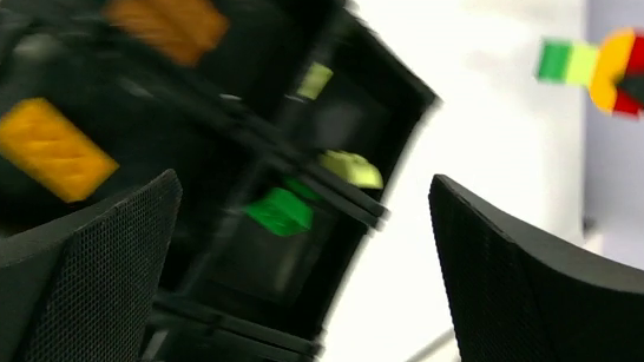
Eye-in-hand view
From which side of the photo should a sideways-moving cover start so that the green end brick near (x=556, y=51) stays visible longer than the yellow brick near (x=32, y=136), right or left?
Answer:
Left.
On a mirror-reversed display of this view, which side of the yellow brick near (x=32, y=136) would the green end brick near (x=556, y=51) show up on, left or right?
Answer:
Left.
